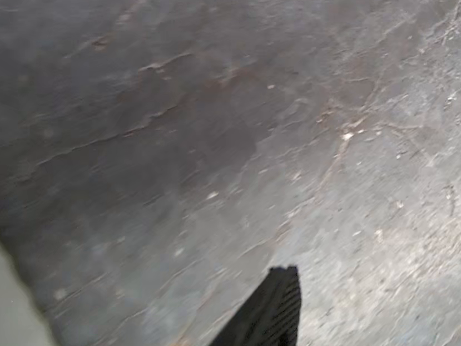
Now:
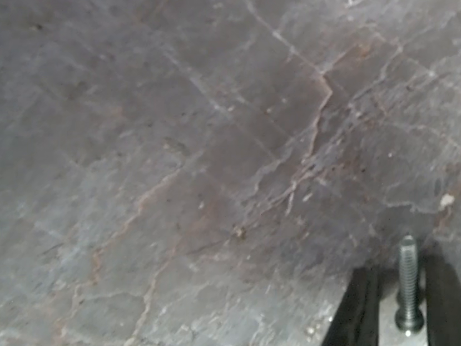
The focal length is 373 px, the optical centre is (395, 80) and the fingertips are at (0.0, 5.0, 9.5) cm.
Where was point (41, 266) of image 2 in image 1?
[332, 61]
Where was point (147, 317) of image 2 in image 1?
[374, 93]
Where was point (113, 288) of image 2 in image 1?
[362, 76]
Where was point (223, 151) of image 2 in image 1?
[422, 14]
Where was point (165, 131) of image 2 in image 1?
[403, 3]
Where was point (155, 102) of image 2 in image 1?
out of view
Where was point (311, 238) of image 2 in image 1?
[450, 57]
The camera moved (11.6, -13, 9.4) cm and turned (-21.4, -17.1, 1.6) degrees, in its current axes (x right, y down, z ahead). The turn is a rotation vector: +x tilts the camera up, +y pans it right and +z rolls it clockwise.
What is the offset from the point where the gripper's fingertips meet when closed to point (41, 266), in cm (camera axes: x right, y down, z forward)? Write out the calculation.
In image 1: (332, 61)
Lens distortion: small
Without the rotation = (332, 61) rotated by (21.4, 17.1, -1.6) degrees = (442, -89)
Shift in x = 442 − 41 = 401 px
Pixels from centre = 442 − 395 = 47 px
Depth = (focal length × move right − pixels from centre × move ahead) / shift = (373 × 11.6 − 47 × 9.4) / 401 = (4326.8 − 441.8) / 401 = 3885 / 401 = 9.7 cm
Right of the camera ≈ -9.2 cm
Down from the camera ≈ 4.5 cm
Offset = (right, down, depth) − fingertips = (-9.2, 4.5, 9.7) − (0.0, 5.0, 9.5) = (-9.2, -0.5, 0.2) cm
Is that point where the fingertips would close? no
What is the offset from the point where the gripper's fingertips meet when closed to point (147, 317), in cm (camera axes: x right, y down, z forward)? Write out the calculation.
In image 1: (374, 93)
Lens distortion: small
Without the rotation = (374, 93) rotated by (21.4, 17.1, -1.6) degrees = (489, -55)
Shift in y = -55 − 317 = -372 px
Pixels from centre = -55 − 80 = -135 px
Depth = (focal length × move down − pixels from centre × move ahead) / shift = (373 × (-13) − (-135) × 9.4) / (-372) = (-4849 − (-1269)) / (-372) = -3580 / (-372) = 9.6 cm
Right of the camera ≈ -6.4 cm
Down from the camera ≈ 5.7 cm
Offset = (right, down, depth) − fingertips = (-6.4, 5.7, 9.6) − (0.0, 5.0, 9.5) = (-6.4, 0.7, 0.1) cm
Is that point where the fingertips would close? no
